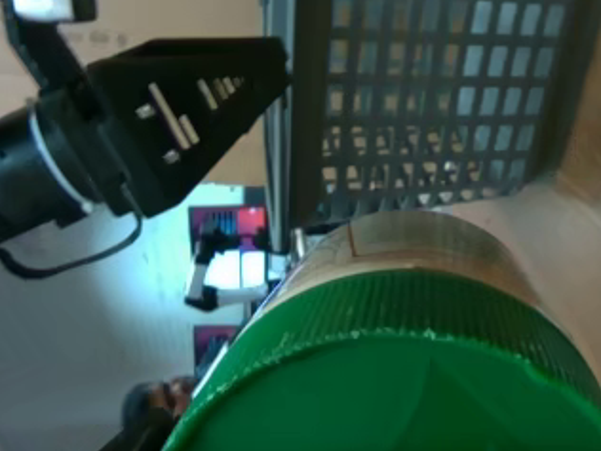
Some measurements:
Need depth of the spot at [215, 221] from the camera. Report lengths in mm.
2989 mm.
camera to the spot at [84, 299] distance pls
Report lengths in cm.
328 cm.
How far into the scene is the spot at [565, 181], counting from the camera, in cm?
57 cm.
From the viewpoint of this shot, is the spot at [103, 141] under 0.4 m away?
Yes.
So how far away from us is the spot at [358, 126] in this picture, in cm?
51 cm.
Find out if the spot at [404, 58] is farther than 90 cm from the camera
No.
